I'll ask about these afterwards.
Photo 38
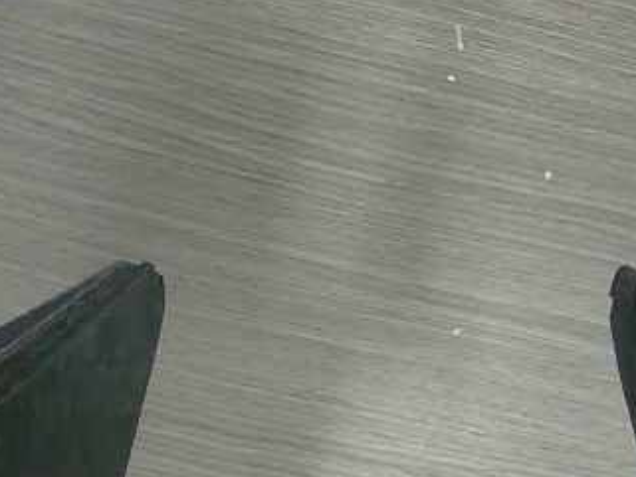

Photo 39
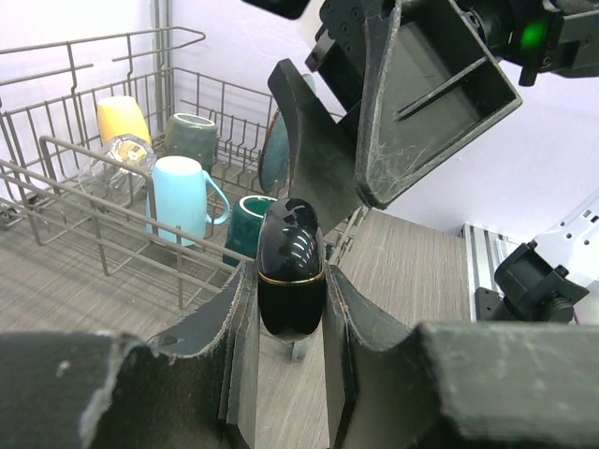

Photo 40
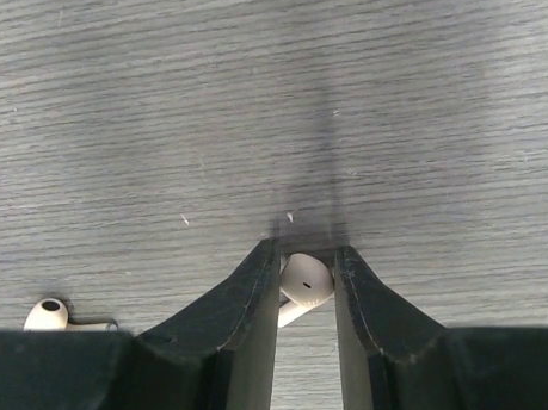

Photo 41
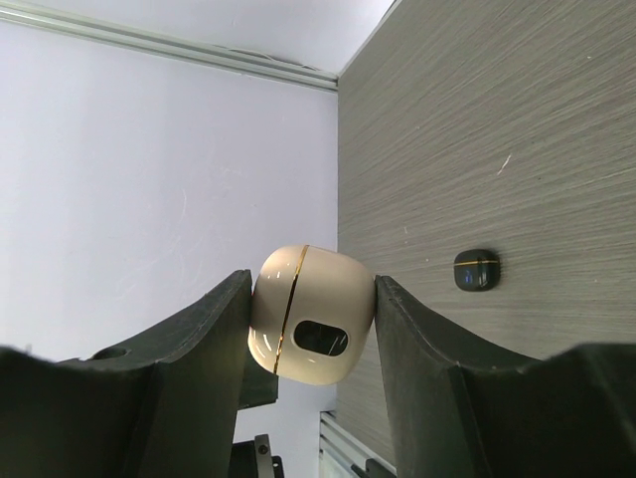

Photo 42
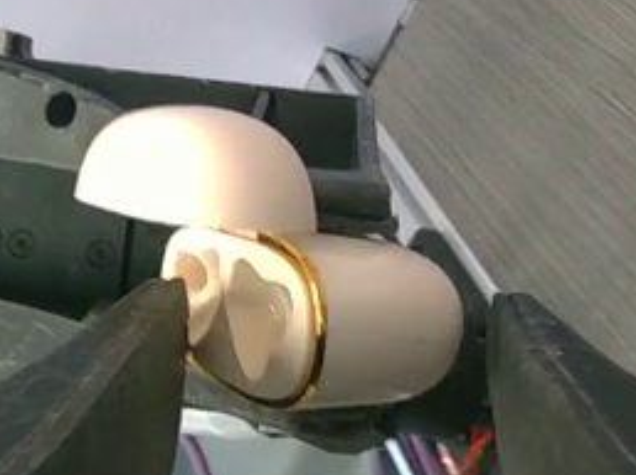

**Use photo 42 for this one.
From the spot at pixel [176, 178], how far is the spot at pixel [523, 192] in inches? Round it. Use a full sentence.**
Going straight from the spot at pixel [176, 178] to the spot at pixel [523, 192] covers 16 inches.

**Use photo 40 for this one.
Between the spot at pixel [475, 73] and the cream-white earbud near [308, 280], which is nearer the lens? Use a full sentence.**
Of the cream-white earbud near [308, 280] and the spot at pixel [475, 73], the lower depth value goes to the spot at pixel [475, 73].

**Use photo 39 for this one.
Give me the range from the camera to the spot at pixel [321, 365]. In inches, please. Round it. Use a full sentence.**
The spot at pixel [321, 365] has a depth from the camera of 17 inches.

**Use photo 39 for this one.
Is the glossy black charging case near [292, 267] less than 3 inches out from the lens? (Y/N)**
N.

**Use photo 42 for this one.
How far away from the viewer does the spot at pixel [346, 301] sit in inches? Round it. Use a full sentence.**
From where the picture was taken, the spot at pixel [346, 301] is about 5 inches away.

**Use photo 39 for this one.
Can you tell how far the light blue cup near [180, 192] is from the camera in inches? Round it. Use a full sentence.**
In camera coordinates, the light blue cup near [180, 192] has a depth of 18 inches.

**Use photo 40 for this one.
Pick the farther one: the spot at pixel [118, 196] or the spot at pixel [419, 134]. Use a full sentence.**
Of the two, the spot at pixel [118, 196] and the spot at pixel [419, 134], the farther is the spot at pixel [118, 196].

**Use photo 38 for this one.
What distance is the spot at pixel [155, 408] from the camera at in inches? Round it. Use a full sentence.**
The distance between the camera and the spot at pixel [155, 408] comes out to 12 inches.

